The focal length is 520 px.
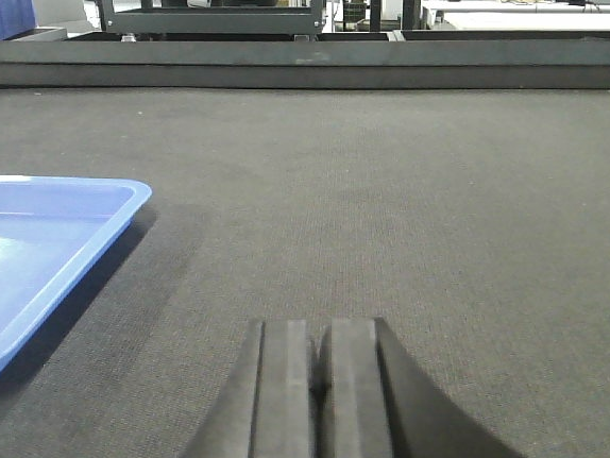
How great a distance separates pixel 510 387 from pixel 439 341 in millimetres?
49

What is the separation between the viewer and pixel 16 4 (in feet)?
4.680

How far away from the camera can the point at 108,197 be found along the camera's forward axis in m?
0.471

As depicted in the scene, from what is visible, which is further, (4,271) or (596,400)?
(4,271)

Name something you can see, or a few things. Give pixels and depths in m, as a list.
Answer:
- blue tray (28, 251): 0.423 m

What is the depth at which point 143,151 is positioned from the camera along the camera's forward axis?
0.644m

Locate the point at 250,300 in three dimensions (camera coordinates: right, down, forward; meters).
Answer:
(-0.038, 0.049, 0.368)

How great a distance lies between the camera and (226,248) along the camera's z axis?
1.422 feet

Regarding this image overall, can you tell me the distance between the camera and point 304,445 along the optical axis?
78 mm

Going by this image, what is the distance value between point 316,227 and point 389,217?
0.070 metres

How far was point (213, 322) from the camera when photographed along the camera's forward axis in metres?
0.347

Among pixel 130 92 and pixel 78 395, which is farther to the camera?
pixel 130 92

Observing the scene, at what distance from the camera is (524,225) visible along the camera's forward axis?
18.04 inches

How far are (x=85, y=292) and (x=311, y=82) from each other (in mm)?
617

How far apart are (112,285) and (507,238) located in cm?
31.4

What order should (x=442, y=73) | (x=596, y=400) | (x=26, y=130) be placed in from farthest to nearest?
(x=442, y=73), (x=26, y=130), (x=596, y=400)

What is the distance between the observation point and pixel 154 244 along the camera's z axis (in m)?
0.436

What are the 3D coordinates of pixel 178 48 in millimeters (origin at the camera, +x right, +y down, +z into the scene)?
(-215, -307, 894)
